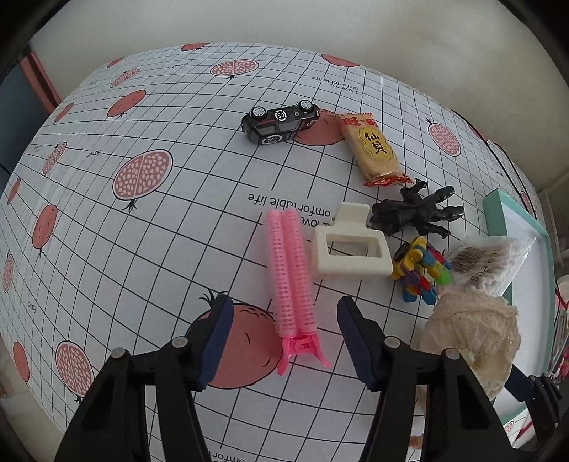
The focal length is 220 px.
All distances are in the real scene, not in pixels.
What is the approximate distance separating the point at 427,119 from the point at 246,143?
0.890ft

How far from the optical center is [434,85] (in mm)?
276

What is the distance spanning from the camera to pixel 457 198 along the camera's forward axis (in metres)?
0.191

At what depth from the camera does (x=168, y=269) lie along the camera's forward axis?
5.92 inches

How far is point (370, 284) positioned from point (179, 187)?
0.178 metres

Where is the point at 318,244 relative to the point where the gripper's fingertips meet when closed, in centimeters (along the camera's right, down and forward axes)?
(2.2, -3.5, 0.5)

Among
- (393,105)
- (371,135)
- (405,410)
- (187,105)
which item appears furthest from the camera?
(393,105)

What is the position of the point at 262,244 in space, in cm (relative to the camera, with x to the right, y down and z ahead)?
(-1.6, 0.0, 16.1)

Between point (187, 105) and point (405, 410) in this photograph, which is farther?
point (187, 105)

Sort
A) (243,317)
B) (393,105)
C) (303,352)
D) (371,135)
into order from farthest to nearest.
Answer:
(393,105)
(371,135)
(243,317)
(303,352)

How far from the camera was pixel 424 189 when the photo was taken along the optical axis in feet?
0.621

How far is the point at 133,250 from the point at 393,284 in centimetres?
21.6

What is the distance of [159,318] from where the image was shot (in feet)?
0.455

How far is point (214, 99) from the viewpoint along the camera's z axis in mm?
213

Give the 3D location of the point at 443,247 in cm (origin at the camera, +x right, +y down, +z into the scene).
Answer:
(15.4, 0.3, 17.0)

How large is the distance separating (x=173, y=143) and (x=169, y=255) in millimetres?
121

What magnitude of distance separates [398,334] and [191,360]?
149 mm

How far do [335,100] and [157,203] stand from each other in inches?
9.14

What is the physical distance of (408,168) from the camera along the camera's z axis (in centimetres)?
19.6

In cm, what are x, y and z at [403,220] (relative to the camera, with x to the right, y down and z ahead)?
(8.9, -1.8, 14.6)

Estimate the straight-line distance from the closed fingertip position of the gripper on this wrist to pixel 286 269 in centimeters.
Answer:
2.0

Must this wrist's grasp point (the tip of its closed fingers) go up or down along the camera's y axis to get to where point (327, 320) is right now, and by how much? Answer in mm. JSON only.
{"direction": "down", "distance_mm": 19}

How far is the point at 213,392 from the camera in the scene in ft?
0.410

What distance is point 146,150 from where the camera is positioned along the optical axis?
7.30 inches

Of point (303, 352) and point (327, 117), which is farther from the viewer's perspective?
point (327, 117)

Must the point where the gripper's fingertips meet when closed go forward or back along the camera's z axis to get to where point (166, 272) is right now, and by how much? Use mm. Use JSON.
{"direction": "forward", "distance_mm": 19}

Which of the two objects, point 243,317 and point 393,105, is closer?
point 243,317
